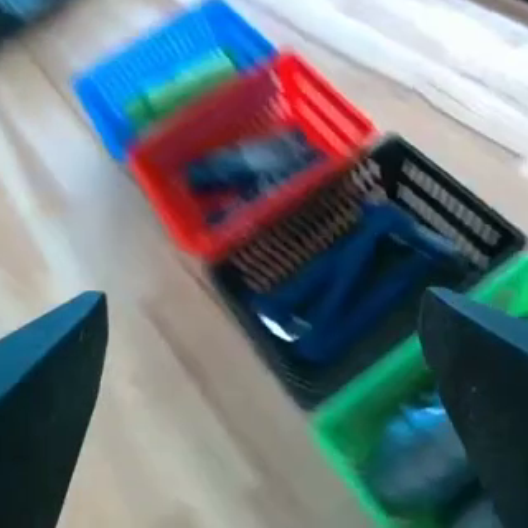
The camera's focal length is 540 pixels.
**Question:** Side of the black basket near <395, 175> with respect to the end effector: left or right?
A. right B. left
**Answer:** A

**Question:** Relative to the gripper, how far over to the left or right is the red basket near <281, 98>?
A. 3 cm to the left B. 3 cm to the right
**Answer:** B

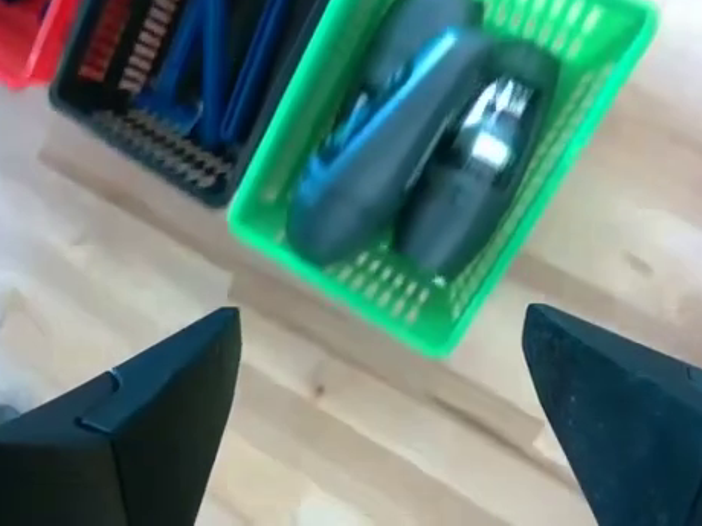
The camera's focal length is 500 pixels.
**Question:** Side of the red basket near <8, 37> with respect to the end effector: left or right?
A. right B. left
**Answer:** B

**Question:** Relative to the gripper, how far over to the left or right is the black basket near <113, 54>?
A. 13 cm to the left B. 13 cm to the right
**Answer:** A

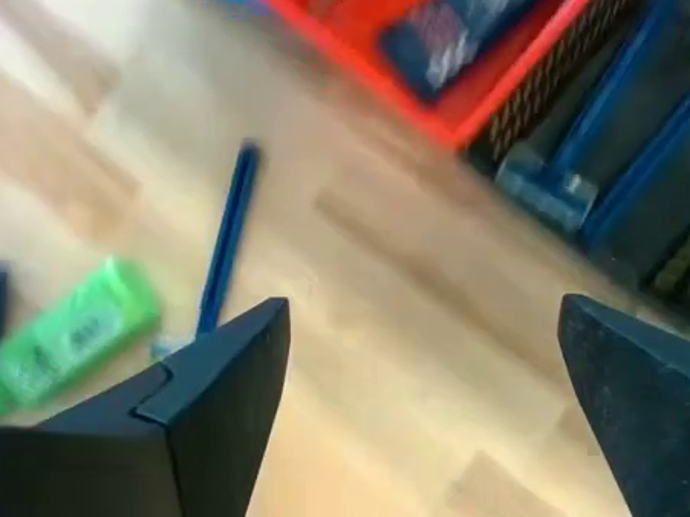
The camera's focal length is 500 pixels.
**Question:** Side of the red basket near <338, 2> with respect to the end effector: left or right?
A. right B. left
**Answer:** B

